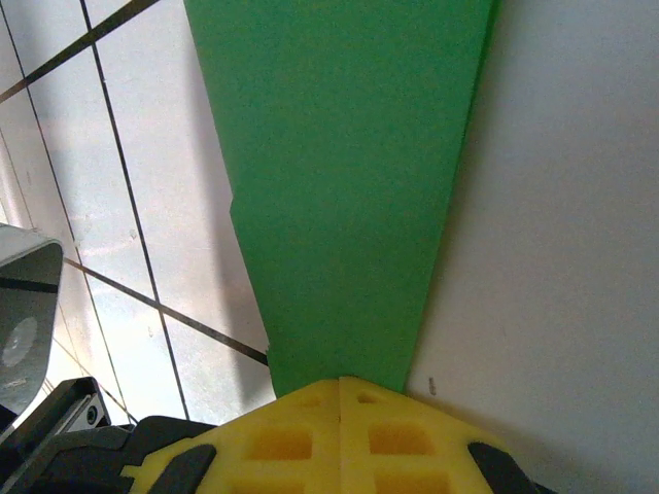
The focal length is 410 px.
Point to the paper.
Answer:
(350, 175)

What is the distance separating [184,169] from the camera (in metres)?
0.119

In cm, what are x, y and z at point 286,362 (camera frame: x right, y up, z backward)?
(-1.1, -3.0, -10.9)

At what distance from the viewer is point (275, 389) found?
0.385 ft

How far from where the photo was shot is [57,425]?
4.82 inches

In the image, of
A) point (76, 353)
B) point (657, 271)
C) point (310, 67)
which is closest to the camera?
point (657, 271)

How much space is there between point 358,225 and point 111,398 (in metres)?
0.281

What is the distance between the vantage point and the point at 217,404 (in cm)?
15.4

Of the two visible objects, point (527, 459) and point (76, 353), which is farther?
point (76, 353)

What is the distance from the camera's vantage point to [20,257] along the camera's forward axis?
3.00 inches

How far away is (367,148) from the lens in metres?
0.072

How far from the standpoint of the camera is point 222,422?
0.509 feet

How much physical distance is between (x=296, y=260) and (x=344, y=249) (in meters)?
0.016

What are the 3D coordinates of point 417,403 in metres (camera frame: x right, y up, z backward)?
(0.017, -0.029, -0.076)

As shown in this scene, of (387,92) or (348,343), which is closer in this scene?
(387,92)

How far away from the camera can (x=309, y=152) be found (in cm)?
8.1

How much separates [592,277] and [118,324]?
8.75 inches

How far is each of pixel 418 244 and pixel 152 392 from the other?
19.0cm
